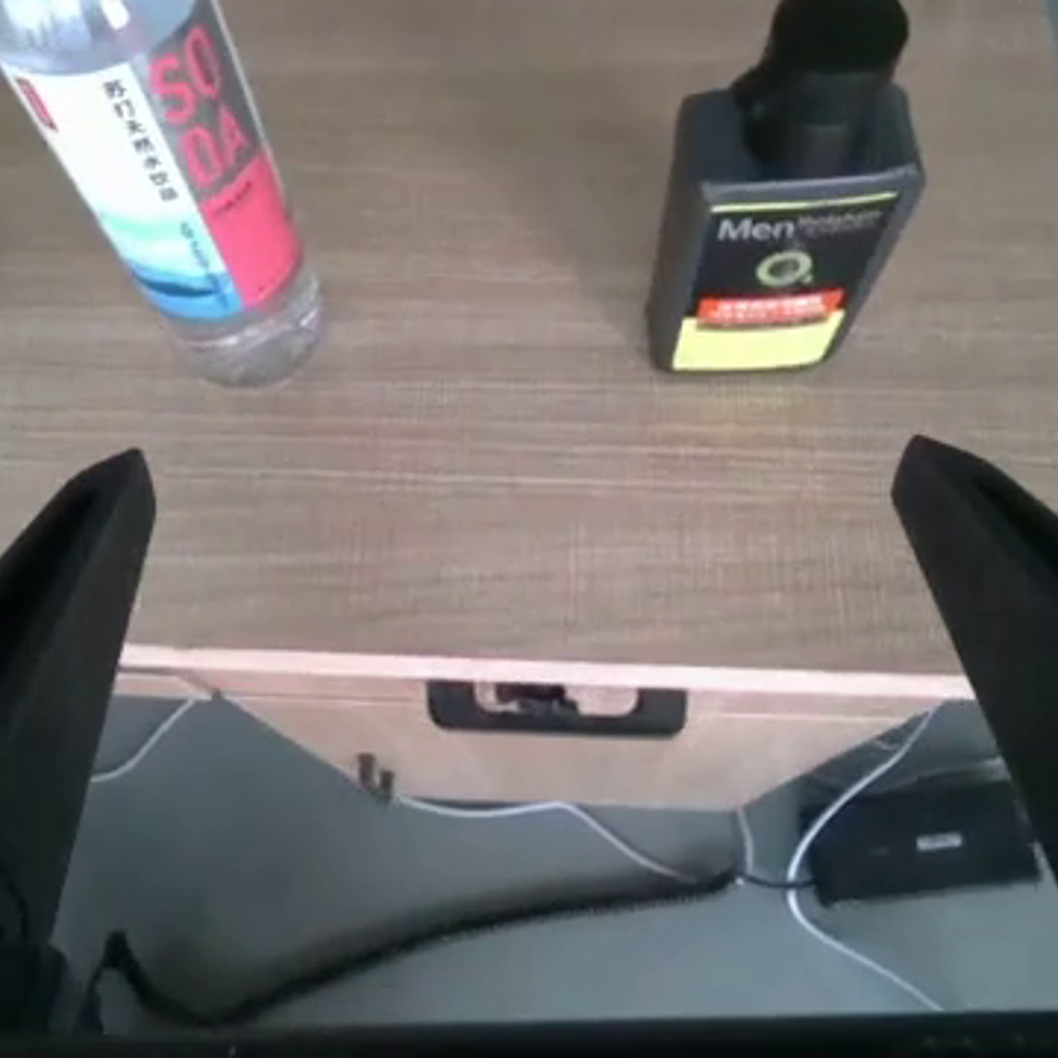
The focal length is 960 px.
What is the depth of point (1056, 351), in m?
0.33
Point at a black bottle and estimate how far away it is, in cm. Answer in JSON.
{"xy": [794, 174], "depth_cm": 24.0}
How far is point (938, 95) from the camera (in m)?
0.37
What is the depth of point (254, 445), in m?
0.35
